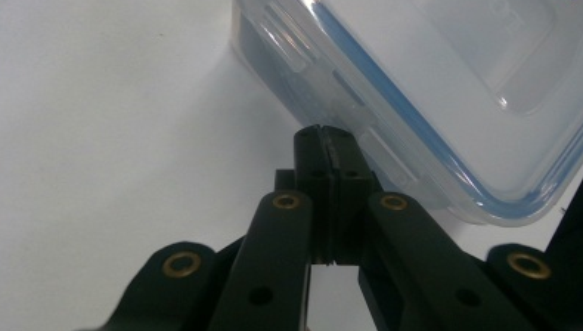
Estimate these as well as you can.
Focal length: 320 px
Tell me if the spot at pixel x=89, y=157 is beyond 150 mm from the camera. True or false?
false
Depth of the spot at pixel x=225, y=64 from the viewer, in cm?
14
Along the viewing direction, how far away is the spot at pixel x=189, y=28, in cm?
14
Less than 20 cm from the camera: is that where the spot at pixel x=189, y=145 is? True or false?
true
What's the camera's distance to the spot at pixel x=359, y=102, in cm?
9
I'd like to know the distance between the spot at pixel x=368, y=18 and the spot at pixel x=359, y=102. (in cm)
9
